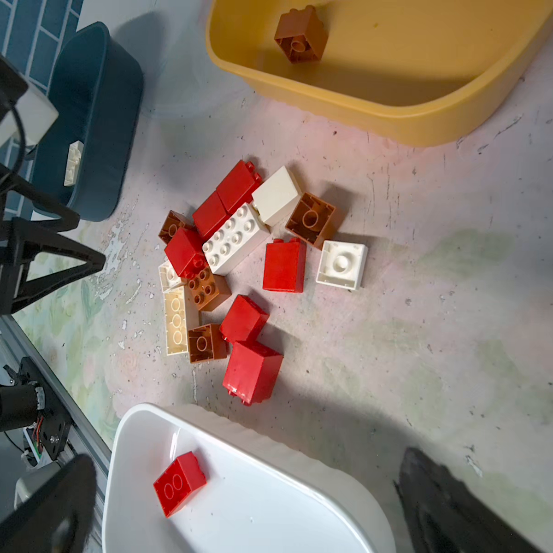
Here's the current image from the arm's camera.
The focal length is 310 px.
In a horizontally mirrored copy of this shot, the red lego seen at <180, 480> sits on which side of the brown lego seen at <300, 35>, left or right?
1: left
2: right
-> 2
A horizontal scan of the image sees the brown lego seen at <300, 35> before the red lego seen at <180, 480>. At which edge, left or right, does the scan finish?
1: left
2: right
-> 1
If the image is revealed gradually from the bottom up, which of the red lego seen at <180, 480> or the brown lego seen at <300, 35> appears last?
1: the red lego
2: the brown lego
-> 2
